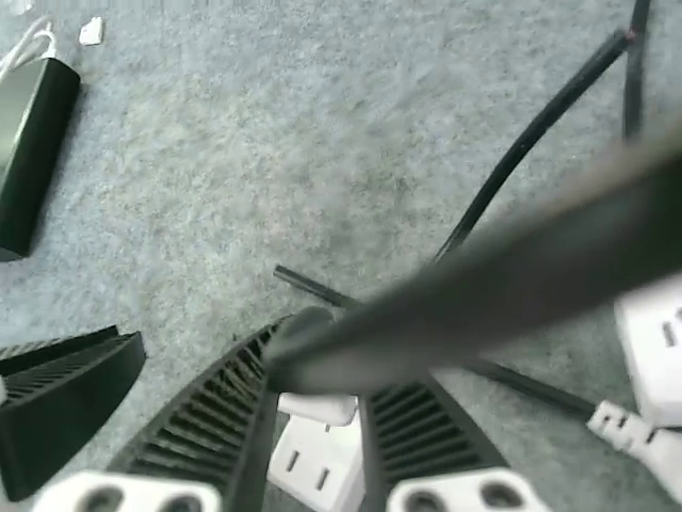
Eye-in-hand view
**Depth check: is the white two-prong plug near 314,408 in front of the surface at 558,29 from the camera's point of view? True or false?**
true

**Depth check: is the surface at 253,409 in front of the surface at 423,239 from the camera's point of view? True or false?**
true

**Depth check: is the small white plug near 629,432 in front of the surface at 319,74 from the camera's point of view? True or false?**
true

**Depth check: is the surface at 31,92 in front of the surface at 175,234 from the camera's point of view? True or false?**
false

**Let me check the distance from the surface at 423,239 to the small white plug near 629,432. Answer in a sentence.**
I'd say 9.4 centimetres.

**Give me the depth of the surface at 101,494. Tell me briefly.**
Roughly 7.2 centimetres from the viewpoint.

